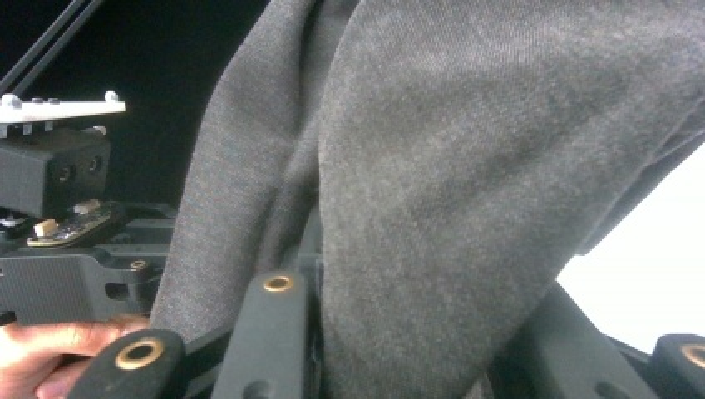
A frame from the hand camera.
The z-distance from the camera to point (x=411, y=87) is 2.8 inches.
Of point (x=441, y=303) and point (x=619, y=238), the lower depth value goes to point (x=441, y=303).
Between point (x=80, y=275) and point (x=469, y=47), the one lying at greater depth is point (x=80, y=275).
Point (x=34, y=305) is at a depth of 5.5 inches.
